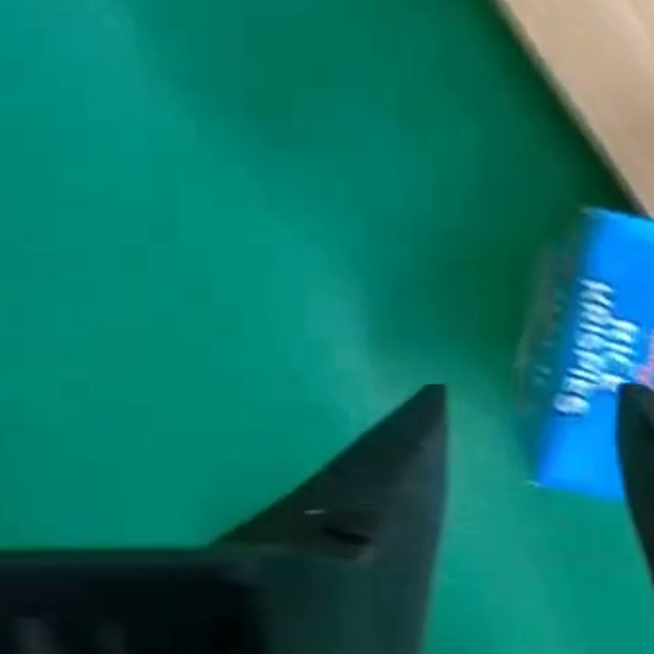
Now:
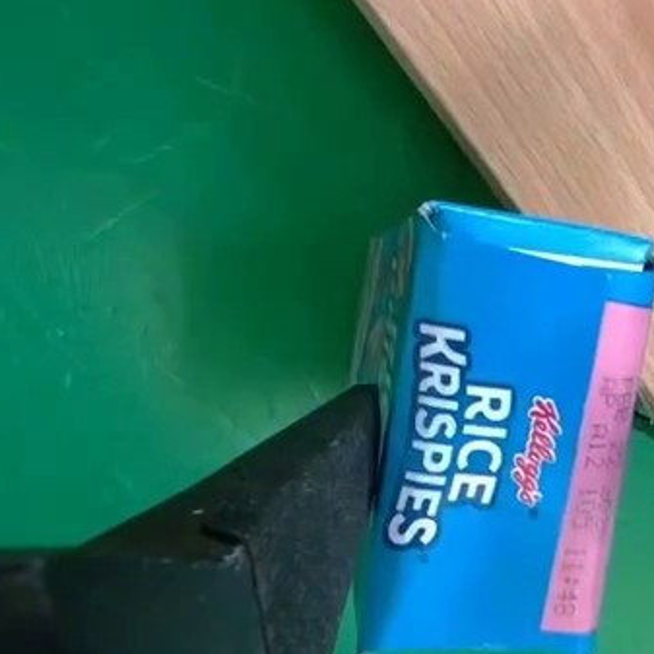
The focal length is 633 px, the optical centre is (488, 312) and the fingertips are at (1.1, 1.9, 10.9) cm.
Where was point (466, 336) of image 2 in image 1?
[612, 290]
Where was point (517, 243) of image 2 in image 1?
[648, 236]
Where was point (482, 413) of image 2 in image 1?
[619, 337]
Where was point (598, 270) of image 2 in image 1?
out of view
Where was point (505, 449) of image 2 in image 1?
[632, 360]
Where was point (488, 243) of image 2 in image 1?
[628, 235]
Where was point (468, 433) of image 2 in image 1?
[610, 348]
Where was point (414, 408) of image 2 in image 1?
[575, 329]
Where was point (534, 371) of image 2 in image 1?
[653, 315]
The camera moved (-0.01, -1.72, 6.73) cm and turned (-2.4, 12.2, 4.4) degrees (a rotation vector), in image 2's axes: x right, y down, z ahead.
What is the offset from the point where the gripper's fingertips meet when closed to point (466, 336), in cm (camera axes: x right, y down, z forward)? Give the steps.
Same point in image 1: (612, 290)
Lens distortion: small
Without the rotation = (612, 290) rotated by (2.4, -12.2, -4.4) degrees = (473, 260)
Shift in y = 260 - 336 = -76 px
Pixels from centre = 260 - 312 = -52 px
Depth = (focal length · move down - pixels from centre · move ahead) / shift = (633 · (-1.72) - (-52) · 6.73) / (-76) = (-1088.76 - (-349.96)) / (-76) = -738.8 / (-76) = 9.7 cm
Right of the camera = (x - centre x) · depth / focal length = (466 - 488) · 9.7 / 633 = -0.3 cm
Down from the camera = (y - centre y) · depth / focal length = (336 - 312) · 9.7 / 633 = 0.4 cm
From the fingertips = (right, down, depth) - fingertips = (-0.3, 0.4, 9.7) - (1.1, 1.9, 10.9) = (-1.4, -1.5, -1.2) cm
If I closed now, would that point be between the fingertips? maybe
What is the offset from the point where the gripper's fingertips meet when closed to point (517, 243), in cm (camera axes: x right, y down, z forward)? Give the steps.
Same point in image 1: (648, 236)
Lens distortion: small
Without the rotation = (648, 236) rotated by (2.4, -12.2, -4.4) degrees = (503, 205)
Shift in y = 205 - 243 = -38 px
Pixels from centre = 205 - 312 = -107 px
Depth = (focal length · move down - pixels from centre · move ahead) / shift = (633 · (-1.72) - (-107) · 6.73) / (-38) = (-1088.76 - (-720.11)) / (-38) = -368.65 / (-38) = 9.7 cm
Right of the camera = (x - centre x) · depth / focal length = (517 - 488) · 9.7 / 633 = 0.4 cm
Down from the camera = (y - centre y) · depth / focal length = (243 - 312) · 9.7 / 633 = -1.1 cm
From the fingertips = (right, down, depth) - fingertips = (0.4, -1.1, 9.7) - (1.1, 1.9, 10.9) = (-0.7, -3.0, -1.2) cm
If I closed now, would that point be between the fingertips? no
